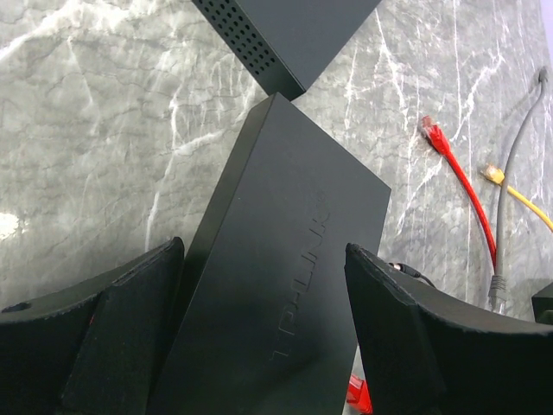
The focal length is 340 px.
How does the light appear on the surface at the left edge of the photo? There is a small, bright reflected highlight on the surface near the left edge.
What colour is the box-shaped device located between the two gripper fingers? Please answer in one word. Black
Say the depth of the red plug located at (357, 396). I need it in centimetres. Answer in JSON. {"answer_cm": 18.6}
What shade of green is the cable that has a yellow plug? The cable is yellow, not green.
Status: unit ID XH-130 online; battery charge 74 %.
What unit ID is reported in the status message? The reported unit ID is XH-130.
